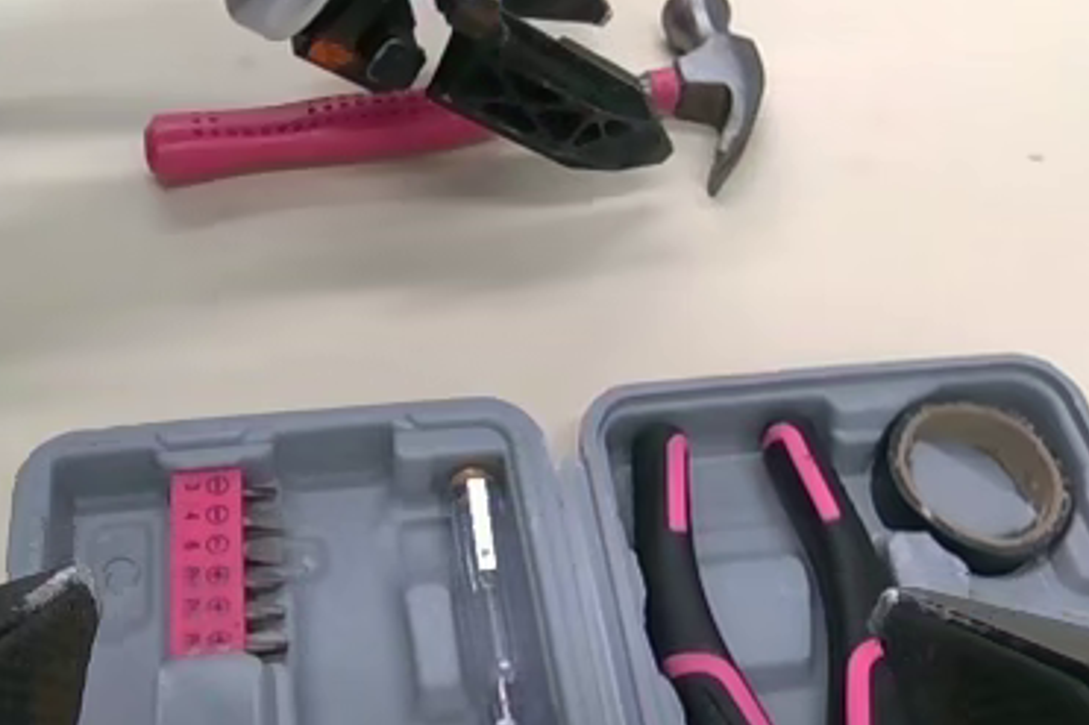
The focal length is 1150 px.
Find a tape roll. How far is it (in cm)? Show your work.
Location: (970, 424)
Opposite edges: (888, 435), (1066, 530)
Span in the image = sqrt((1066 - 888)^2 + (530 - 435)^2) = 202 px
Actual span ≈ 4.3 cm
Distance from the camera = focal length * actual span / span in the image = 1150 * 4.3 / 202 = 24.5 cm
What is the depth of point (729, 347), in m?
0.29
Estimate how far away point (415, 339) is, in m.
0.29
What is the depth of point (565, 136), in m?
0.30
